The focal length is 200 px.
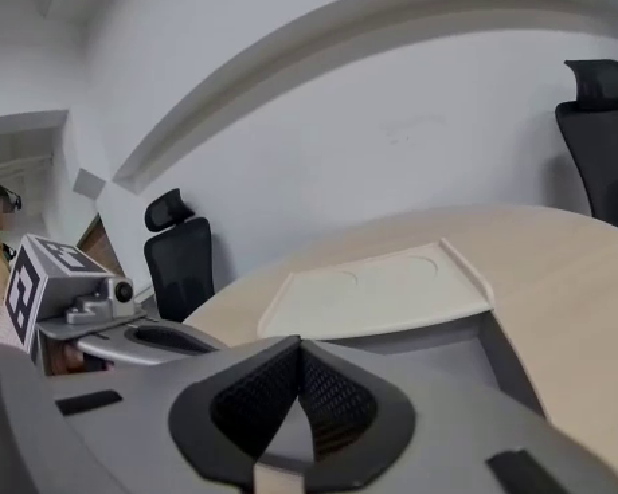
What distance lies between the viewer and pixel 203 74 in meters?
0.546

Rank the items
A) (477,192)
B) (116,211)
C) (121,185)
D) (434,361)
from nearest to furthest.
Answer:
1. (434,361)
2. (477,192)
3. (121,185)
4. (116,211)

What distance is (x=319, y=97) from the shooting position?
2.055ft

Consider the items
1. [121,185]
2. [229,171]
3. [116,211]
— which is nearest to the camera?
[229,171]

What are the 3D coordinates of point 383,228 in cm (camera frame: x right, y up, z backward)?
(24.7, 5.8, -64.7)

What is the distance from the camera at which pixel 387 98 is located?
57.3cm

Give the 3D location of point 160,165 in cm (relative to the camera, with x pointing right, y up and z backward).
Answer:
(-85.1, 45.7, -94.1)

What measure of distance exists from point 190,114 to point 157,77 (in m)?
0.241

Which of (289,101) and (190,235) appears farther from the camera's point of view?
(190,235)

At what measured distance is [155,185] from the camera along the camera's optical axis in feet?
3.319

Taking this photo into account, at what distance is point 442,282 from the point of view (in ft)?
0.652

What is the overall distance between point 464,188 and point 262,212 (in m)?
0.828

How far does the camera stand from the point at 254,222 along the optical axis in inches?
36.29

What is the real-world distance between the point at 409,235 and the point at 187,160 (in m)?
1.049

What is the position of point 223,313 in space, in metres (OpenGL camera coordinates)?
(-0.195, -0.156, -0.436)

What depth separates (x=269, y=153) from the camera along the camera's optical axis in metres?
0.766

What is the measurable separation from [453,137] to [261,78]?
757mm

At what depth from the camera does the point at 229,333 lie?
0.353m

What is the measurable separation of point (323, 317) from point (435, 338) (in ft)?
0.405

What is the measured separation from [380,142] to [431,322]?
0.671m

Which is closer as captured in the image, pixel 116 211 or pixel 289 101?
pixel 289 101

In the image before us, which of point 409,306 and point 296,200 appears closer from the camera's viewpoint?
point 409,306

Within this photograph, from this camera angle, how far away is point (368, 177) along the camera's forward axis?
0.711 metres
